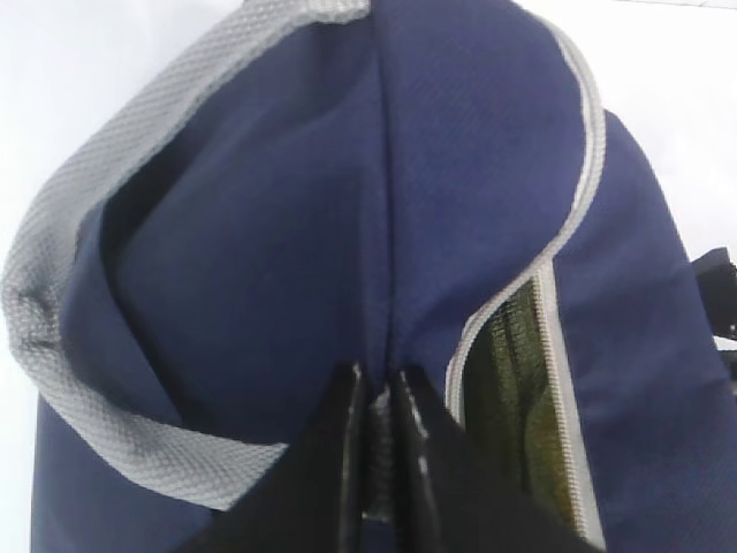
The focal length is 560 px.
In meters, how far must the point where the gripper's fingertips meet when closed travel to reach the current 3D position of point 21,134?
0.29

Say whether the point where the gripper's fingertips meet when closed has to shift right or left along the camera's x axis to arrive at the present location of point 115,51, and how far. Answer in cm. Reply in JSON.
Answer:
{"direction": "left", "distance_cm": 16.0}

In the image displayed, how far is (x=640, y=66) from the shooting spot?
60.2cm

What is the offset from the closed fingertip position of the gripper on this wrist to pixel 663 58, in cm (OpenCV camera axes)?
(32.1, -25.4, 50.7)

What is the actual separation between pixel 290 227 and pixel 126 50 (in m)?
0.30

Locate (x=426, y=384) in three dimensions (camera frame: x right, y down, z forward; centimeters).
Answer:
(1.1, 2.3, 10.5)

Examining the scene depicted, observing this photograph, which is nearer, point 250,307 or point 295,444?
point 295,444

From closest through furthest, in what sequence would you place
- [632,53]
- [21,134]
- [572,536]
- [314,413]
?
[572,536] → [314,413] → [21,134] → [632,53]

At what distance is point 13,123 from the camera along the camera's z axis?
0.31 meters

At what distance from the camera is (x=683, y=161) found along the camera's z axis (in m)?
0.58

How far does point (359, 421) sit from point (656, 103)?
610mm

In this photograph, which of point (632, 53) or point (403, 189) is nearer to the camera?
point (403, 189)

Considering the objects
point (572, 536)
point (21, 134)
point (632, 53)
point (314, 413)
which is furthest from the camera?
point (632, 53)

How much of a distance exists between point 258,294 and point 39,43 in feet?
1.00

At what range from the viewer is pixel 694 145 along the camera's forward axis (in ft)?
1.96

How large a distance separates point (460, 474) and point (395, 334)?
3.7 cm

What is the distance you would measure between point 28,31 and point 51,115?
2.26 inches

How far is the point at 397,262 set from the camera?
112 mm

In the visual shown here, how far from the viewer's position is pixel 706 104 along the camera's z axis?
637mm

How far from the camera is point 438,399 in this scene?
0.327 ft

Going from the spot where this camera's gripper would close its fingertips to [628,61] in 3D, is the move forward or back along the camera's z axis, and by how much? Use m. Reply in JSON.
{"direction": "forward", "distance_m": 0.474}

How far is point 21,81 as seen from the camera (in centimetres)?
32.2

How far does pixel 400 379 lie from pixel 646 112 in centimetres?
57.1

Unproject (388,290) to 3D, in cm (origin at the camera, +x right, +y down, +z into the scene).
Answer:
(0.4, 0.7, 11.1)

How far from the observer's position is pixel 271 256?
4.69 inches

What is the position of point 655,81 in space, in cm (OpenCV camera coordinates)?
(30.4, -18.7, 60.5)

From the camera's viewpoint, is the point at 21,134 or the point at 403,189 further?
the point at 21,134
